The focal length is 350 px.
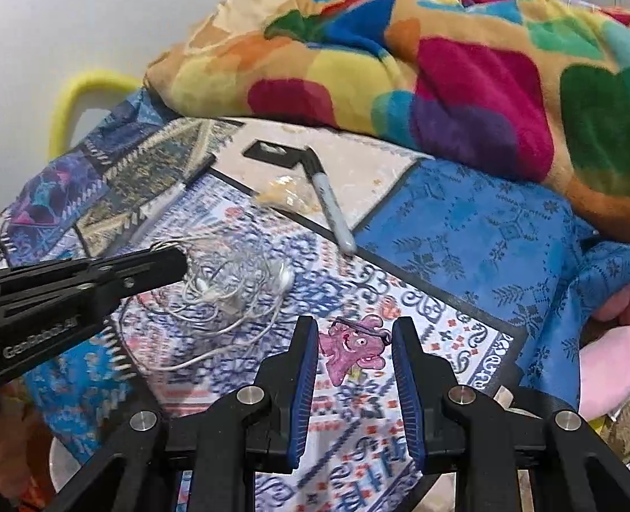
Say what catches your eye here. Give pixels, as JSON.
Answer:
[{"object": "cable", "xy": [228, 285]}]

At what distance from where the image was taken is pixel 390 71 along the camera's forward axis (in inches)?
13.54

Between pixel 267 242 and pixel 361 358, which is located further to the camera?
pixel 267 242

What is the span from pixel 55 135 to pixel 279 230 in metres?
1.178

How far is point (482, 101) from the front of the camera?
0.271 meters

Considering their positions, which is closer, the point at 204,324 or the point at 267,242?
the point at 204,324

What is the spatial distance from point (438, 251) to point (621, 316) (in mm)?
183

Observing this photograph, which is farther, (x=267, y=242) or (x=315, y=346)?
(x=267, y=242)

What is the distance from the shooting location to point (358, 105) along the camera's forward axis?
35.9cm

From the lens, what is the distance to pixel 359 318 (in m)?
0.206

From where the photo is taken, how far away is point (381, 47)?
0.365m

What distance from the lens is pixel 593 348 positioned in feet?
0.682

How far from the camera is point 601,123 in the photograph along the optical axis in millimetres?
216

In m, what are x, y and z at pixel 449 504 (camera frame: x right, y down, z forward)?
(0.061, 0.120, 0.129)

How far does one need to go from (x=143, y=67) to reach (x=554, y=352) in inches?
59.04

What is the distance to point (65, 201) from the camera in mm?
418

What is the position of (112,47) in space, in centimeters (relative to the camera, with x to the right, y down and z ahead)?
(-78.3, -75.6, 98.9)

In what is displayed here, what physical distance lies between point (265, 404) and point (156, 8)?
1531 mm
